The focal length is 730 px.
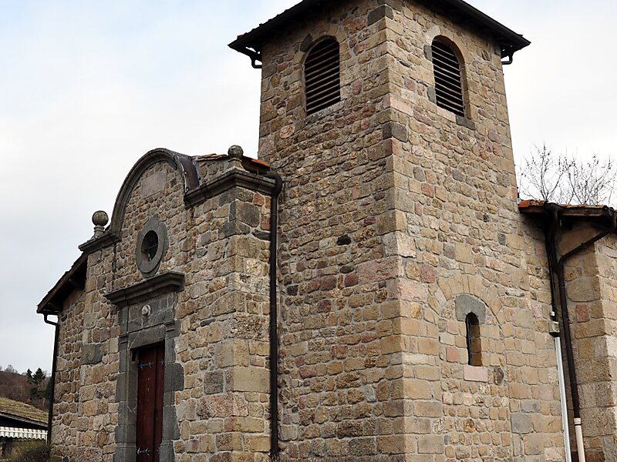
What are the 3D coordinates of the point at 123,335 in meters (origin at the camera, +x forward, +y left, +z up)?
(10.86, 2.75, -1.56)

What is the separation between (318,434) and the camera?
340 inches

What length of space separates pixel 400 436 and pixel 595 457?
3.19m

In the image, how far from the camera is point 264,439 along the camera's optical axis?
882 centimetres

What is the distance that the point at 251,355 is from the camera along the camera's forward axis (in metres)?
8.97

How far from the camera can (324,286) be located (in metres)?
9.07

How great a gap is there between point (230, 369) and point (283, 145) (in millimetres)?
3298

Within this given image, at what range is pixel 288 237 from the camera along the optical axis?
9664 millimetres

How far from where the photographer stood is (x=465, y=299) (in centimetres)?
901

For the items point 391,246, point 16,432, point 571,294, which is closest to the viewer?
point 391,246

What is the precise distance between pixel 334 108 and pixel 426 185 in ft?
5.46

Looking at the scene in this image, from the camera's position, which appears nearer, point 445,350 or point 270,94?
point 445,350

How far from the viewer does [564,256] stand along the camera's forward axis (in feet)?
33.5

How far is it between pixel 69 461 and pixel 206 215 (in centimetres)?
501

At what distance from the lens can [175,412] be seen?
9398 millimetres

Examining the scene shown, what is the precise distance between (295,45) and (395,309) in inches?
176

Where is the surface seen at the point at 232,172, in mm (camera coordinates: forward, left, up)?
(9344, 974, 756)

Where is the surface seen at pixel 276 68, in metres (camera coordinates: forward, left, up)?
(10.78, 0.47, 2.40)

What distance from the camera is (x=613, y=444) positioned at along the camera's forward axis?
9.16m

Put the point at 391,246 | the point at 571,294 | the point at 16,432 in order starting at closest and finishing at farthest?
the point at 391,246 < the point at 571,294 < the point at 16,432

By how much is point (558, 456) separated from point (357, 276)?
367 centimetres

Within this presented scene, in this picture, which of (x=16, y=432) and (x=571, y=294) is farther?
(x=16, y=432)

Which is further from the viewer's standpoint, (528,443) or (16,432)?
(16,432)
